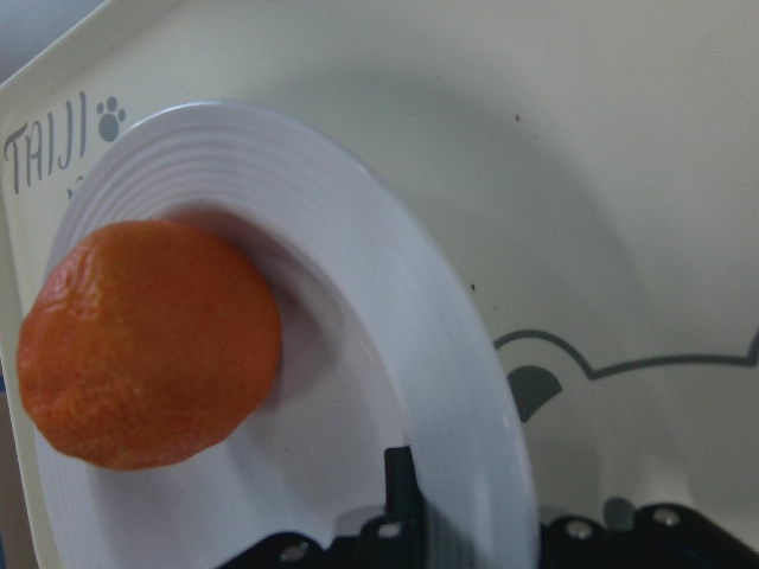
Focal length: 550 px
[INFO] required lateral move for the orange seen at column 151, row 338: left
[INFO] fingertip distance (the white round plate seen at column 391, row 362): 0.054 m
